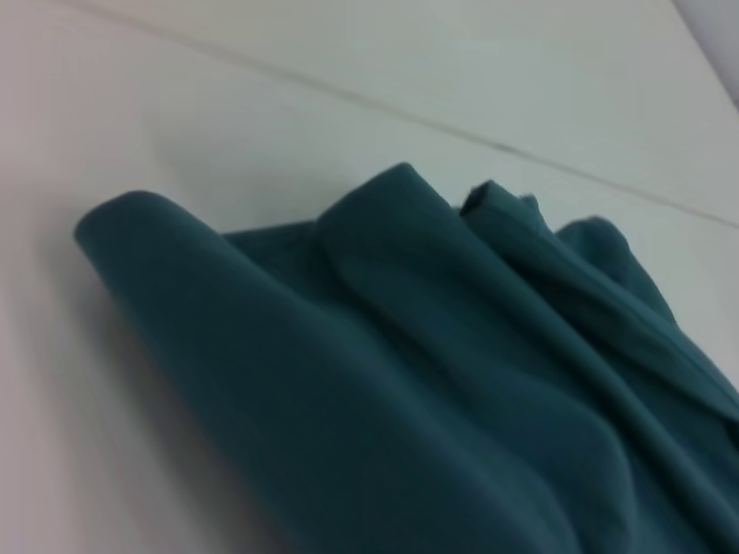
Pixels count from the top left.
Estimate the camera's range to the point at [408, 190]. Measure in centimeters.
It's roughly 29.2 centimeters from the lens.
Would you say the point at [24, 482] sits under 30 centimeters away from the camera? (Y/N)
Y
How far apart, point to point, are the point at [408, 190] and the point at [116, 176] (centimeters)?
It comes to 10.2 centimeters.
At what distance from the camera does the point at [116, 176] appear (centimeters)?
It's about 25.7 centimeters away.
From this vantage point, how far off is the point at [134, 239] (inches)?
It's roughly 8.9 inches from the lens.
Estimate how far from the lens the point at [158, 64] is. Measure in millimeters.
Roughly 298 millimeters.
